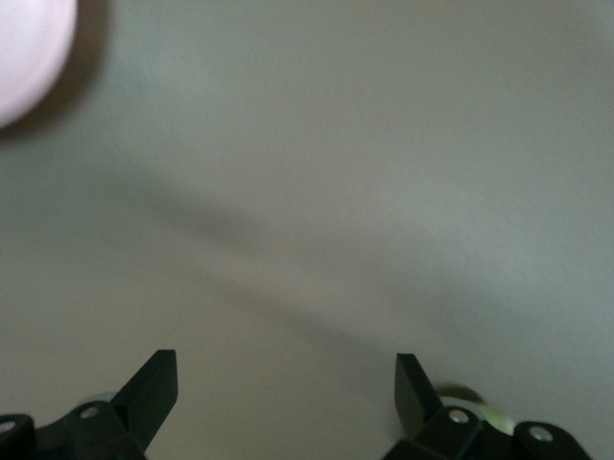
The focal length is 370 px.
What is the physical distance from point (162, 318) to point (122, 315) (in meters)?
0.032

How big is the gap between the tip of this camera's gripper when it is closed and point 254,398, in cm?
17.8

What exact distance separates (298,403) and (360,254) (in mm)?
143

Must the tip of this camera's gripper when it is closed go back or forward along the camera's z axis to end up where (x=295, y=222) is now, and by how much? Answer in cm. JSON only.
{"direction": "forward", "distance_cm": 13.0}

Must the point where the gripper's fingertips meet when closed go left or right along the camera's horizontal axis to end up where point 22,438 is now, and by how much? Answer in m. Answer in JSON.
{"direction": "left", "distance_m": 0.064}

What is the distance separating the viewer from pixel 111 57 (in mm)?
264

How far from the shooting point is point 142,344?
0.305 m

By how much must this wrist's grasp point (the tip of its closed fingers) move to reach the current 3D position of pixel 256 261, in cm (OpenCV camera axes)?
(-3.2, -4.1, 13.3)

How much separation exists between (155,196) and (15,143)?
10.6 centimetres

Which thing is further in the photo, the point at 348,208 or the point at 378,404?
the point at 378,404

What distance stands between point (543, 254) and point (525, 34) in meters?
0.175

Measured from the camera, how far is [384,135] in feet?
0.937

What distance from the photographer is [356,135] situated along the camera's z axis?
28.4cm

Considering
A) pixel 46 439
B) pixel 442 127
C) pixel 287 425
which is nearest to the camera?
pixel 46 439

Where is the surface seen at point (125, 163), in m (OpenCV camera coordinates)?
(-0.139, -0.053, 0.278)

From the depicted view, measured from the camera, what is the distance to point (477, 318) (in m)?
0.318

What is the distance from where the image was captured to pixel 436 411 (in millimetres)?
110

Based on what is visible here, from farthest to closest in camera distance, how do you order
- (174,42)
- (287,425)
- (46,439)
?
(287,425) > (174,42) > (46,439)

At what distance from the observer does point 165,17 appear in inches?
10.31

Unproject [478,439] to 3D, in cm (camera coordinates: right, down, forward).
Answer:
(4.4, 5.4, 9.7)

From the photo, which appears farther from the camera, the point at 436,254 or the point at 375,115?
the point at 436,254

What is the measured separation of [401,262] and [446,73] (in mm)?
150

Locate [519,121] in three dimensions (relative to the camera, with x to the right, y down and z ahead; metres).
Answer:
(0.164, -0.089, 0.290)

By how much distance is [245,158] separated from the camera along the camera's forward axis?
0.283 meters

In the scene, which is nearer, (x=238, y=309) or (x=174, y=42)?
(x=174, y=42)

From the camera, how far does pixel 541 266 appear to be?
313 mm

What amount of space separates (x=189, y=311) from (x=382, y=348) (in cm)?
16.4
